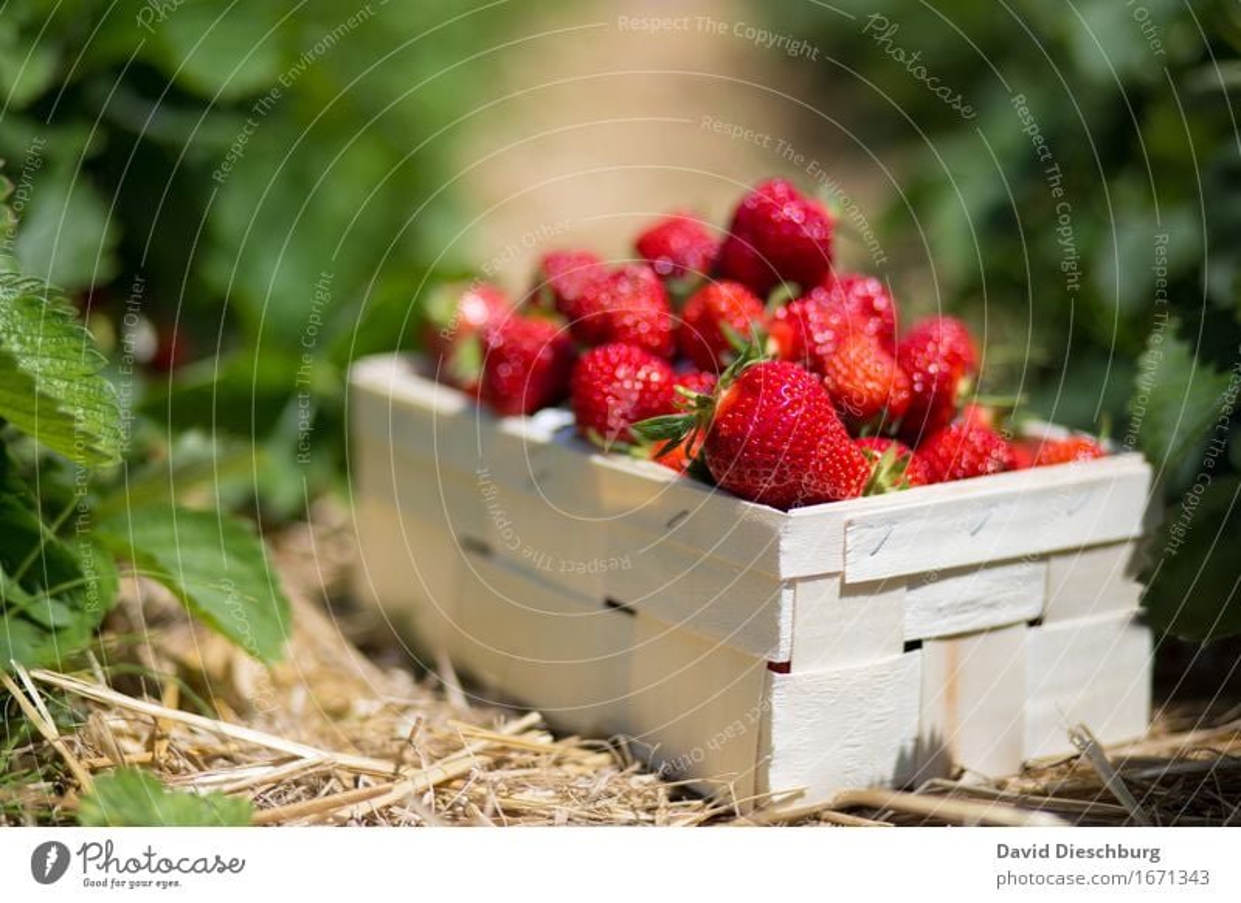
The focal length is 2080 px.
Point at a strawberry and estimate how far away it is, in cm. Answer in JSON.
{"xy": [771, 436], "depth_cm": 50.7}
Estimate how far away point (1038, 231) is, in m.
0.766
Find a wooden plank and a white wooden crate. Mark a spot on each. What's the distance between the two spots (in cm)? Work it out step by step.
Wooden plank: pixel (999, 518), depth ≈ 54.1 cm
White wooden crate: pixel (753, 599), depth ≈ 52.0 cm
Difference in the image plane ≈ 6.8 cm
Depth difference = 54.1 - 52.0 = 2.1 cm
Distance = √(difference in the image plane² + depth difference²) = √(6.8² + 2.1²) = 7.1 cm
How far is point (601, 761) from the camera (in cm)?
56.4
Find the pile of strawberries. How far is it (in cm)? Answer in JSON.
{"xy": [739, 360], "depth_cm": 52.3}
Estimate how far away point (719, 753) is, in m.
0.542
